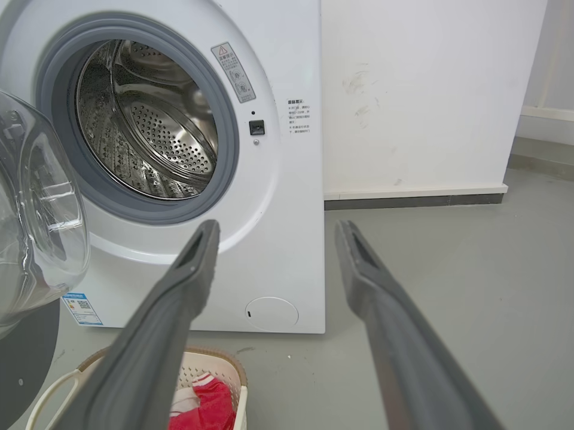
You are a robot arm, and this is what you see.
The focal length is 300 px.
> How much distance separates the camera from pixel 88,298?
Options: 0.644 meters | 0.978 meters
0.644 meters
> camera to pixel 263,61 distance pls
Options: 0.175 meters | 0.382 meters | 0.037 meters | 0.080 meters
0.382 meters
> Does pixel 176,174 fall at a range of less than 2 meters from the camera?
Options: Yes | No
Yes
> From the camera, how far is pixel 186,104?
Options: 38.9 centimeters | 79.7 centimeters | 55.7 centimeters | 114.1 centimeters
79.7 centimeters
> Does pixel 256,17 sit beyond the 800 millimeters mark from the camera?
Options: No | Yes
No
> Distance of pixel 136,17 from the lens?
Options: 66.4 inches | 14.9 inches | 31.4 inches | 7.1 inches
14.9 inches
